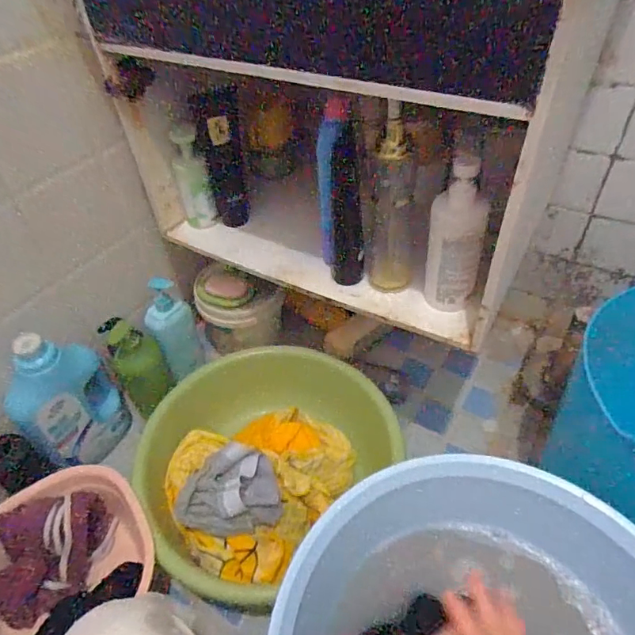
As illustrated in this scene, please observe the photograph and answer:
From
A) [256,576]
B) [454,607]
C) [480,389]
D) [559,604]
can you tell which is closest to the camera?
[454,607]

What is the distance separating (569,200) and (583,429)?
0.422 metres

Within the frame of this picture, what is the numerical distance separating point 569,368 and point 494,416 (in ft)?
0.551

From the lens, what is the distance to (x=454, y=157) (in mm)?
527

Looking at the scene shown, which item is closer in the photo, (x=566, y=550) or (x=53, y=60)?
(x=566, y=550)

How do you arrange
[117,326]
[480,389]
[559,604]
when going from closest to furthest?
[559,604], [117,326], [480,389]

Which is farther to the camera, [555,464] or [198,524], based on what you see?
[555,464]

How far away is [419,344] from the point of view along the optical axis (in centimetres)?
96.8

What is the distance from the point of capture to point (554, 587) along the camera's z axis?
0.506 m

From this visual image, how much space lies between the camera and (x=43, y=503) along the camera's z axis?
26.70 inches

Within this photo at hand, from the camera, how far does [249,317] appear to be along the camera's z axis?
36.05 inches

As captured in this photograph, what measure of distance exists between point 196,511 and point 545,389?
67.5 cm

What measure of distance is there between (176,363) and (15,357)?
0.861ft

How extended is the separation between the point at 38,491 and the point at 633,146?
3.514ft

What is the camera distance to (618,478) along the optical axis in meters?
0.798

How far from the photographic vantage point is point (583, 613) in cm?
48.4

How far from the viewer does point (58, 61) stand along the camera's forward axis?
2.215ft

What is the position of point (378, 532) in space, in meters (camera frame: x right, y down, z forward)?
(0.073, 0.258, 0.552)

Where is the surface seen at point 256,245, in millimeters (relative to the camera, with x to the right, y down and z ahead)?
(-108, -127, 819)

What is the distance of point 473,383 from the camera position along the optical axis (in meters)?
0.975

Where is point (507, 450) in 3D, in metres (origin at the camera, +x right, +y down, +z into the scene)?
(0.365, 0.254, 0.882)

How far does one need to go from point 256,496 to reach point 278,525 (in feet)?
0.199
